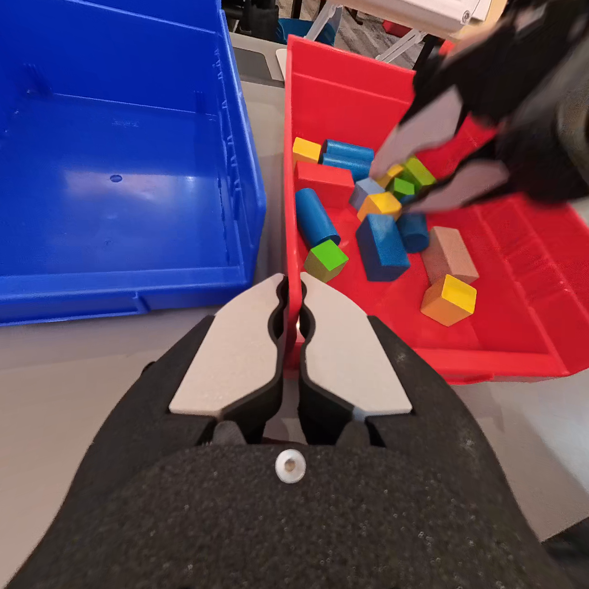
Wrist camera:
1. Find the difference in distance from the camera, the spot at [245, 236] versus the spot at [187, 362]. Answer in millimetres. Use a full sentence.
The additional distance from the camera to the spot at [245, 236], beyond the spot at [187, 362], is 70 mm.
2. Find the difference in distance from the camera, the spot at [59, 453] versus the spot at [525, 118]. Answer in millimetres. Use a full sentence.
The additional distance from the camera to the spot at [59, 453], beyond the spot at [525, 118], is 40 mm.
3. Find the difference in distance from the camera, the spot at [59, 300] versus the spot at [248, 335]. Answer in millimetres. Use a full sentence.
The additional distance from the camera to the spot at [59, 300], beyond the spot at [248, 335], is 43 mm.
4. how far away is the spot at [220, 112] from the camera in this shot
Answer in millimetres. Use a full sentence.
The spot at [220, 112] has a depth from the camera of 235 mm.
5. Length of the straight line joining the spot at [59, 453] and the spot at [525, 118]? Answer in millimetres. Use a full sentence.
The spot at [525, 118] lies at a distance from the spot at [59, 453] of about 269 mm.
6. Tell me the distance between the spot at [245, 236] and the spot at [59, 300]. Answer in millimetres. Use a full sentence.
A string stretched from the spot at [245, 236] to the spot at [59, 300] would measure 102 mm.
7. Any idea how far the spot at [220, 112] is from the spot at [187, 362]? Answer in millimetres. Use a full sentence.
A straight line from the spot at [220, 112] to the spot at [187, 362] would be 253 mm long.
